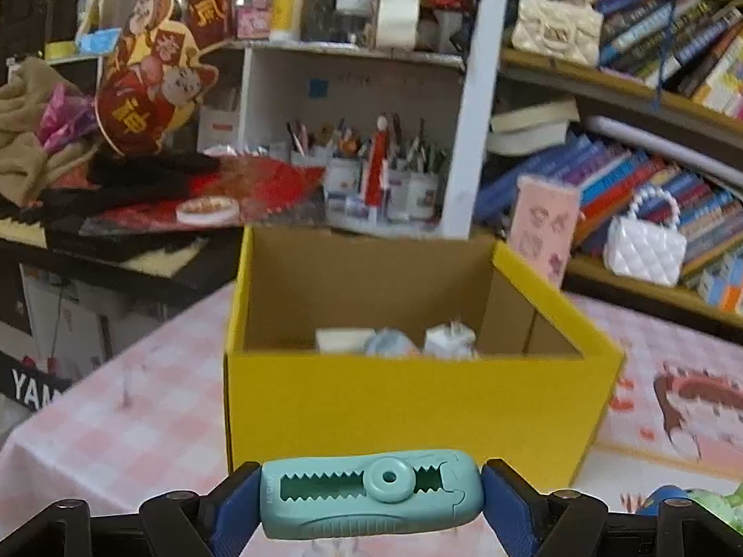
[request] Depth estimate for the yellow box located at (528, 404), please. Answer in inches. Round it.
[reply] Around 11 inches.
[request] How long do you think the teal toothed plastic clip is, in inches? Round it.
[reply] 2 inches or so.
